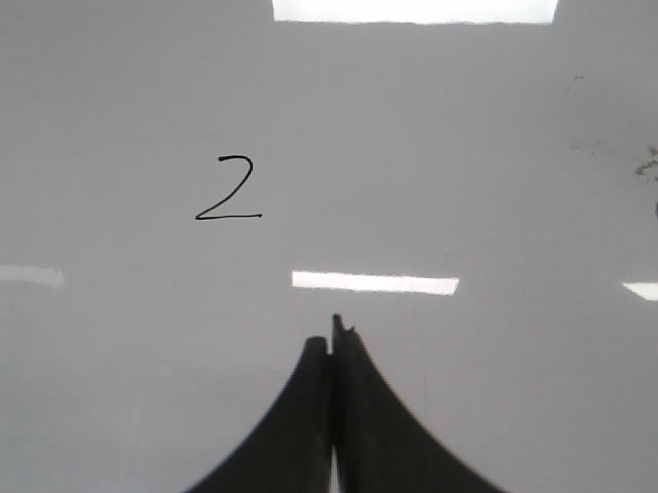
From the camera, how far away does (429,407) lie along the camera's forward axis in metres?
0.355

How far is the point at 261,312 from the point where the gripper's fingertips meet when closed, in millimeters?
258

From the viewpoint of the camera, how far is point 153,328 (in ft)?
1.206

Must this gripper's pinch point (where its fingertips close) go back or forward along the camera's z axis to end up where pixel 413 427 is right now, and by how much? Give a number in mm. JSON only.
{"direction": "back", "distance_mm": 40}

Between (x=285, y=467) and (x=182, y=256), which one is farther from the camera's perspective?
(x=182, y=256)

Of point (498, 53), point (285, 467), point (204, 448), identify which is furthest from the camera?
point (498, 53)

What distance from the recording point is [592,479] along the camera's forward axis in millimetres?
345

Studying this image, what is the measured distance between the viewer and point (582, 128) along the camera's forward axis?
1.274 feet

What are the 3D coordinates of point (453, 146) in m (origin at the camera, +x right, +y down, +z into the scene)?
(0.098, -0.068, 0.389)

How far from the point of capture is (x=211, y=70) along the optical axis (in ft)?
1.329

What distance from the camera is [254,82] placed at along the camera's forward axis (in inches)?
15.83

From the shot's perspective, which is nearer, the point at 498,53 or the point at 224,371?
the point at 224,371

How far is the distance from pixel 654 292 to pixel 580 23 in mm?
215

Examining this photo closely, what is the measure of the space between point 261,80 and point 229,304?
0.177m

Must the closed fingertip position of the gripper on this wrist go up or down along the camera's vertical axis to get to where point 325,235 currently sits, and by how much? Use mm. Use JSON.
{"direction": "up", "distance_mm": 31}

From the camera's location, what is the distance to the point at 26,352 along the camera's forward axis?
1.203ft

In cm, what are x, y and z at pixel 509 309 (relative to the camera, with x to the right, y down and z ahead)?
(13.2, 5.4, 36.5)

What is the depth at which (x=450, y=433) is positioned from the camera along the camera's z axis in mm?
352

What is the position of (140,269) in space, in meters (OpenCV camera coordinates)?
(-0.137, 0.026, 0.376)

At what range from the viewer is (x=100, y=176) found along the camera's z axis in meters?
0.391

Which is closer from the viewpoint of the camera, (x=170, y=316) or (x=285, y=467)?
(x=285, y=467)

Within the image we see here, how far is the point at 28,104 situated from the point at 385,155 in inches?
11.16

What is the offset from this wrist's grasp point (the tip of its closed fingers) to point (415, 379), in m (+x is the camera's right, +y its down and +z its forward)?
(0.060, 0.070, 0.242)

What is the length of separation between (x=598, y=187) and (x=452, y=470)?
1.221ft

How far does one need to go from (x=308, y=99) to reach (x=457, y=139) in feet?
0.390

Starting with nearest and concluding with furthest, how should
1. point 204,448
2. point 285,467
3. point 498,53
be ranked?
1. point 285,467
2. point 204,448
3. point 498,53

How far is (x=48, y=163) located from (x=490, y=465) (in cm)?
39.1
